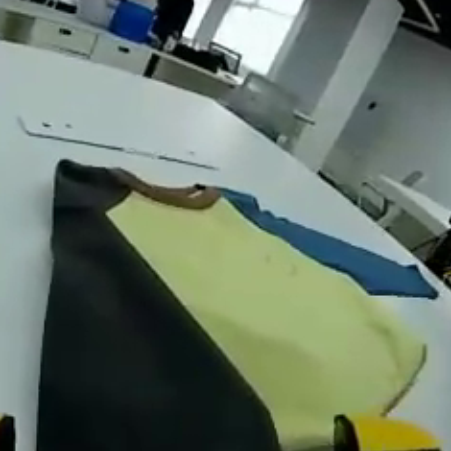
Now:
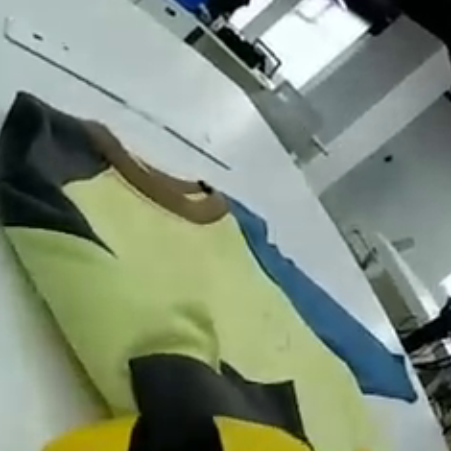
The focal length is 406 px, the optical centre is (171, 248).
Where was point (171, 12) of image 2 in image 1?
[125, 50]
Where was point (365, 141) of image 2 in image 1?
[345, 97]
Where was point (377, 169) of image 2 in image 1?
[366, 119]
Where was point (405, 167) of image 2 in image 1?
[392, 107]
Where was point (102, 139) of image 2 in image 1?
[121, 175]
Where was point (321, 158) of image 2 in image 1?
[310, 129]
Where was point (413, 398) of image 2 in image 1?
[434, 295]
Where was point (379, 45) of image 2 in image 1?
[322, 4]
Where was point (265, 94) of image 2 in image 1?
[237, 92]
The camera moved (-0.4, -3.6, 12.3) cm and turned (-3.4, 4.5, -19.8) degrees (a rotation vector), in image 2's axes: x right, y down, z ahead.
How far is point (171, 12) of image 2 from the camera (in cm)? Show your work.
Match in image 1: (125, 50)
Lens distortion: too large to triangulate
Depth ≈ 203.1 cm
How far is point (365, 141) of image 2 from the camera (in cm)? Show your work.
Match in image 1: (345, 97)
Lens distortion: too large to triangulate
Depth ≈ 399.8 cm
